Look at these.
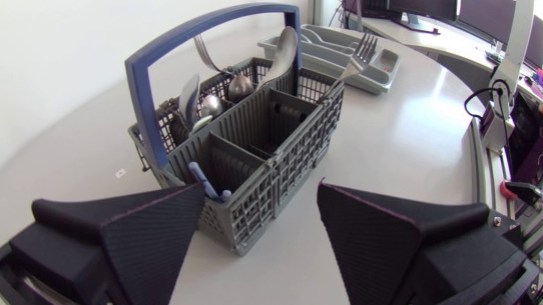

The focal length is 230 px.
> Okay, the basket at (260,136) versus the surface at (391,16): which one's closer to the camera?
the basket at (260,136)
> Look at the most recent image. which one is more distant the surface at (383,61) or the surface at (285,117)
the surface at (383,61)
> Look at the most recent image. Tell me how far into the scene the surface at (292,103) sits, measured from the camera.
roughly 0.262m
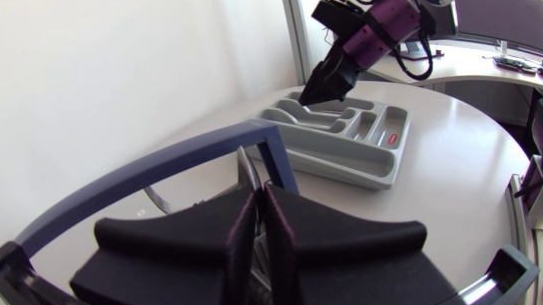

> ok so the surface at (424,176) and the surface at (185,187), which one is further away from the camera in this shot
the surface at (185,187)
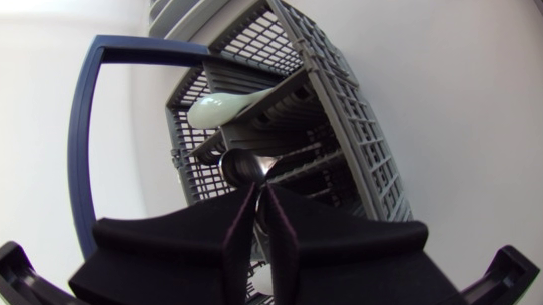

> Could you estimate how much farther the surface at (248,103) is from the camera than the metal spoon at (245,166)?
roughly 0.031m
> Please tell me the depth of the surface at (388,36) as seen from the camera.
roughly 0.177m
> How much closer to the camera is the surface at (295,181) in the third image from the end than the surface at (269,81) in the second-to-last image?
0.832m
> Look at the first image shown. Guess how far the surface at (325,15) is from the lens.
roughly 1.356m
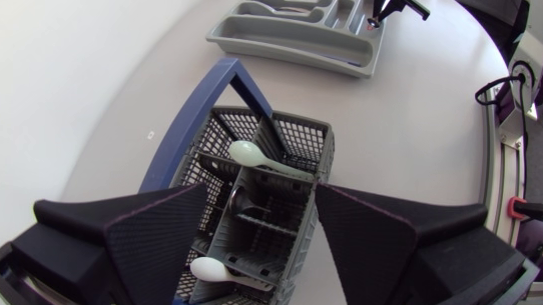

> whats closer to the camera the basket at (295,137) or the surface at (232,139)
the basket at (295,137)
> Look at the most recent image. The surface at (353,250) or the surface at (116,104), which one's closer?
the surface at (353,250)
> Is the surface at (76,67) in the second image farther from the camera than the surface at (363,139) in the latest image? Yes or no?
yes
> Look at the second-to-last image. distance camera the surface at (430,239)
roughly 0.166m
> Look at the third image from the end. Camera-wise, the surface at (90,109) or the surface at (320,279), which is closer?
the surface at (320,279)
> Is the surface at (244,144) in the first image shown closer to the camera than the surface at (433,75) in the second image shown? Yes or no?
yes
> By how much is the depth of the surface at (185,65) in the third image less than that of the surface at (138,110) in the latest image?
0.343m
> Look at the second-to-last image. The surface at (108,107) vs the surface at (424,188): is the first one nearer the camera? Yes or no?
no
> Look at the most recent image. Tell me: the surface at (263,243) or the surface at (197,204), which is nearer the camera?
the surface at (197,204)
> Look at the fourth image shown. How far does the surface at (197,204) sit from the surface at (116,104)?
roughly 0.633m
